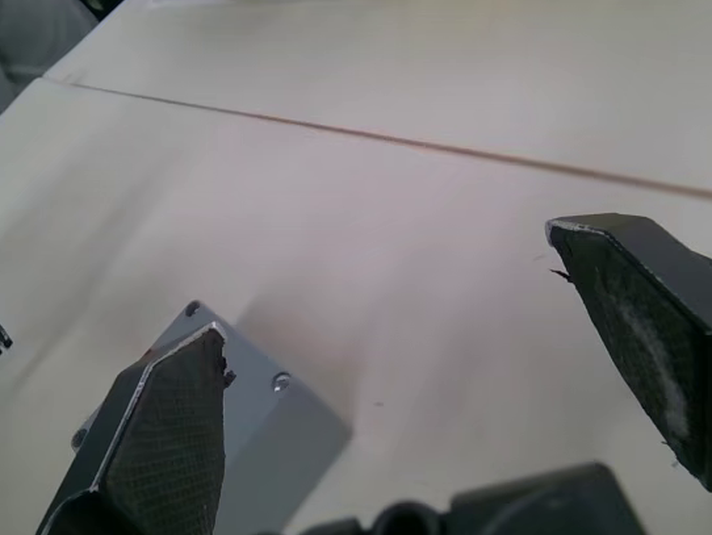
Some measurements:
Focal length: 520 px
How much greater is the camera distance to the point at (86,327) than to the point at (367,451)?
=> 10.0 cm.
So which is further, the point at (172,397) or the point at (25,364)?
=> The point at (25,364).
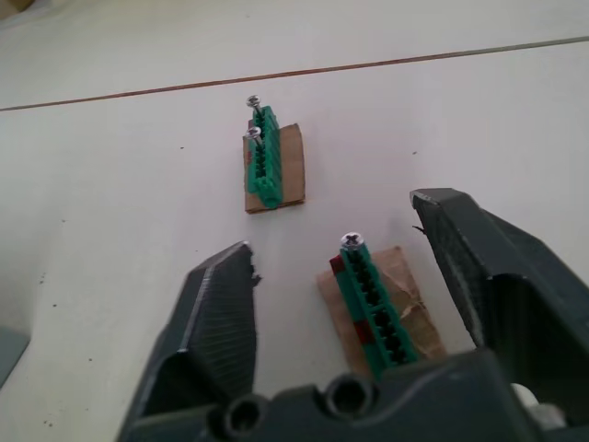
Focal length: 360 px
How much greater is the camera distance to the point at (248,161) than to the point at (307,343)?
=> 2.7 cm.
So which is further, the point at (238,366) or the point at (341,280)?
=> The point at (341,280).
